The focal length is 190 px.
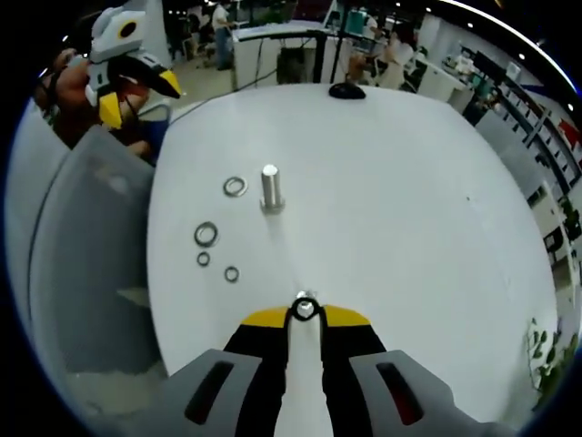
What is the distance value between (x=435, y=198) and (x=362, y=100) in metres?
0.341

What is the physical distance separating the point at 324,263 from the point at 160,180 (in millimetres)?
301

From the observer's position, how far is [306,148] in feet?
1.032

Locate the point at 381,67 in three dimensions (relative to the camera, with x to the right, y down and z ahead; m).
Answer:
(0.887, -1.637, 1.418)

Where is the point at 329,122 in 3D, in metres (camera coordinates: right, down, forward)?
(0.066, -0.208, 0.362)

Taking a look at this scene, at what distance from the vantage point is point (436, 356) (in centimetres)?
16.1

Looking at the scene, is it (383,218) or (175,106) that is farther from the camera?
(175,106)

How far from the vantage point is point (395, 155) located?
32.9cm

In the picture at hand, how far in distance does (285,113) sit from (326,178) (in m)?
0.203

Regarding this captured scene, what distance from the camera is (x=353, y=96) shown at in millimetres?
426

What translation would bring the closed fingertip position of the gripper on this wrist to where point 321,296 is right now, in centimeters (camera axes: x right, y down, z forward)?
(2.2, 2.1, 7.7)

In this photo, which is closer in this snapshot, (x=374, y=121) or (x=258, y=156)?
(x=258, y=156)

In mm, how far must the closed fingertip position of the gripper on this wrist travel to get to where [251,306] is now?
92

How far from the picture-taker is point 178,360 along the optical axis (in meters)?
0.149

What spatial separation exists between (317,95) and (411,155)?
0.283m

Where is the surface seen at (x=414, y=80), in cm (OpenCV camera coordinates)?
(188.7, -229.6, 206.8)

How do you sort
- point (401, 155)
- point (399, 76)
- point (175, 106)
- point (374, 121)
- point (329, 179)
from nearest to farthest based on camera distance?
point (329, 179)
point (401, 155)
point (374, 121)
point (399, 76)
point (175, 106)

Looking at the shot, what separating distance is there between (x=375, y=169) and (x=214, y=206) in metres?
0.261

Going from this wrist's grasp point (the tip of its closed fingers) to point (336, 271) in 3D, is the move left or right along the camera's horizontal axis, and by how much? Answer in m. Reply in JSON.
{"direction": "right", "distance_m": 0.041}

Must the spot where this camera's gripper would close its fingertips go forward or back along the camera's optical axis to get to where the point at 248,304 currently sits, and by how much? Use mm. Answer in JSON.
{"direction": "forward", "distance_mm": 68}

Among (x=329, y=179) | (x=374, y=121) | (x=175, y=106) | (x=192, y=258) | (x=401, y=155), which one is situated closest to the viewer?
(x=192, y=258)

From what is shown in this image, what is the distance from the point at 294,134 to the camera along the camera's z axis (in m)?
0.333

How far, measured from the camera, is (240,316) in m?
0.186

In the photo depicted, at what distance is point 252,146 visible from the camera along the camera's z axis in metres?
0.312

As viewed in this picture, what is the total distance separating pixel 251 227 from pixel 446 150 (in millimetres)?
509

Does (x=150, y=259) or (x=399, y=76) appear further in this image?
(x=399, y=76)

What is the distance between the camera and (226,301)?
193mm
